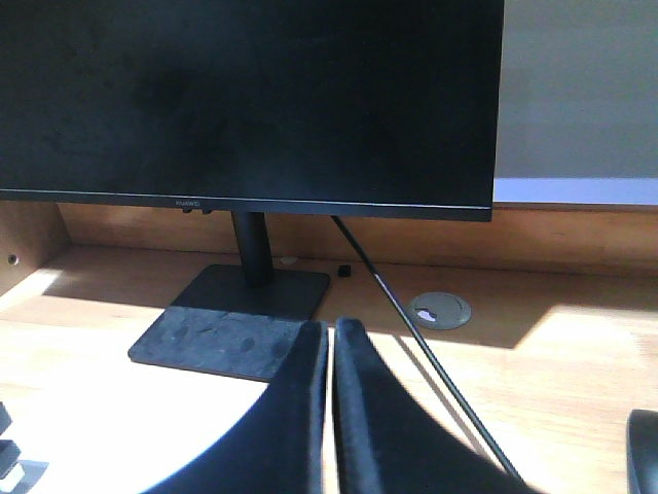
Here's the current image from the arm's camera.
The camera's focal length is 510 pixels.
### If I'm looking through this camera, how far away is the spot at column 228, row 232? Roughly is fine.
The depth is 701 millimeters.

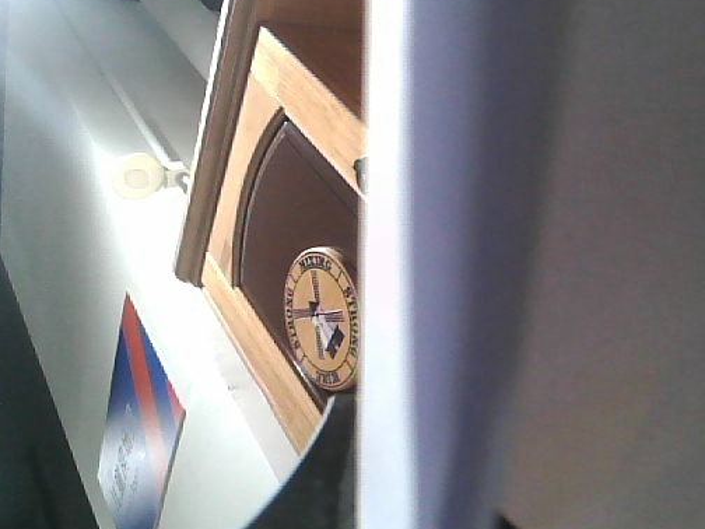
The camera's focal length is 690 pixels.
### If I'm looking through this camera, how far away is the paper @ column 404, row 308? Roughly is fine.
The depth is 69 millimeters.

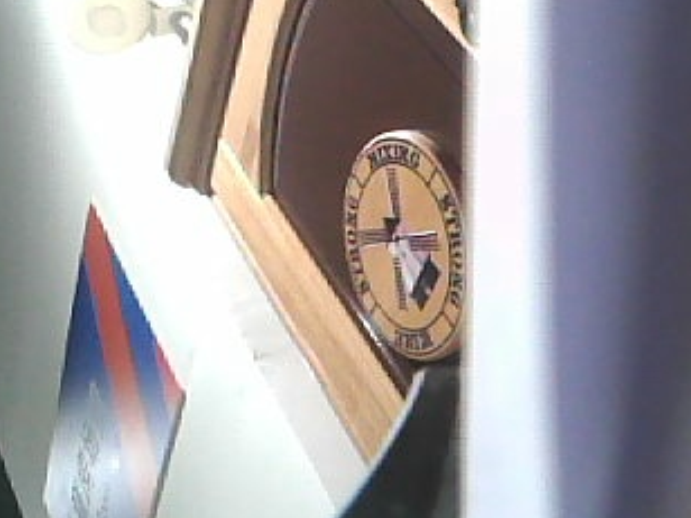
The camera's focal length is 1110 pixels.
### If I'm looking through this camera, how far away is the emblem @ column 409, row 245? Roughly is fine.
The depth is 747 millimeters.

